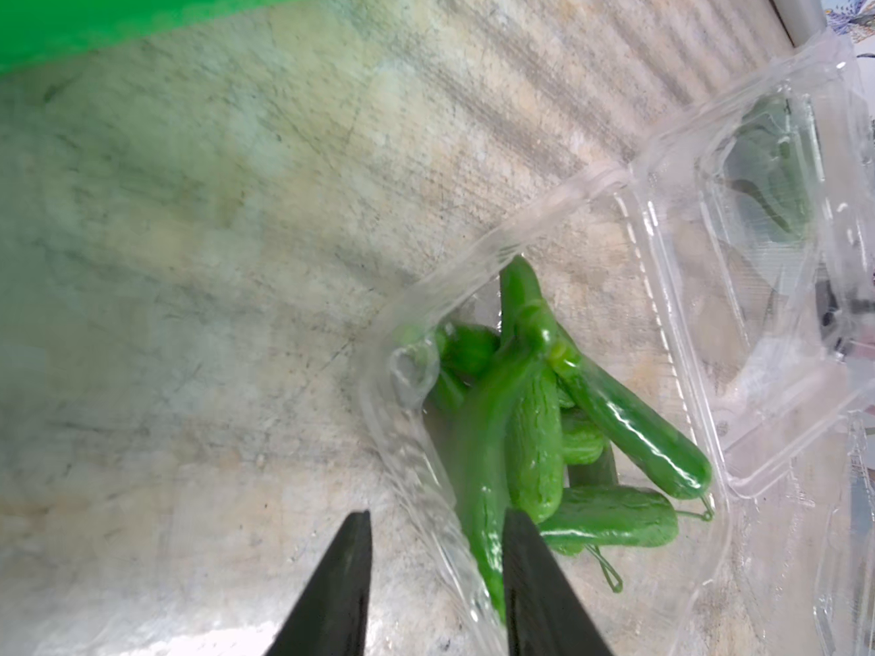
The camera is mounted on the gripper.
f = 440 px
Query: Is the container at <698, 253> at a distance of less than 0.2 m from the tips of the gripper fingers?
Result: no
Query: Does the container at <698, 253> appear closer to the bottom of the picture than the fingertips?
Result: no
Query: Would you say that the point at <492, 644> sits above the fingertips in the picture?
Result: no
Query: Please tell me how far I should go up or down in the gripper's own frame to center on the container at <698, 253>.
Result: down 0.036 m
